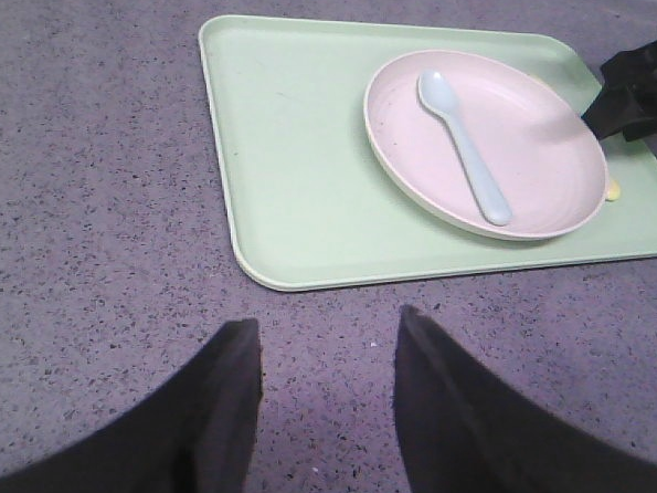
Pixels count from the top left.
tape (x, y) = not in the image
